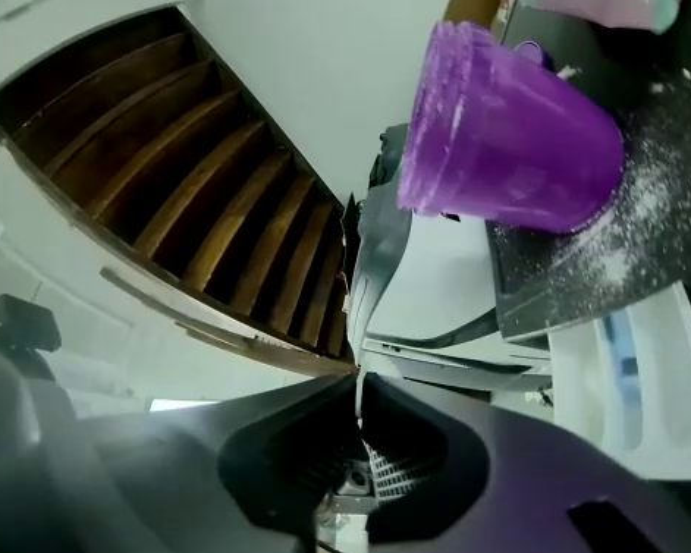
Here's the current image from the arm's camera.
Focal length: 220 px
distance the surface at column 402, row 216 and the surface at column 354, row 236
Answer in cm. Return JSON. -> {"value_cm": 18.3}
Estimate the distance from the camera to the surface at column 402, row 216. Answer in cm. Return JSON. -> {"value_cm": 52.1}
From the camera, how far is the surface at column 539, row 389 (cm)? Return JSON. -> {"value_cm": 67.1}
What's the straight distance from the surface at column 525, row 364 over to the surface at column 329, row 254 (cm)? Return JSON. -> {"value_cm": 155.9}
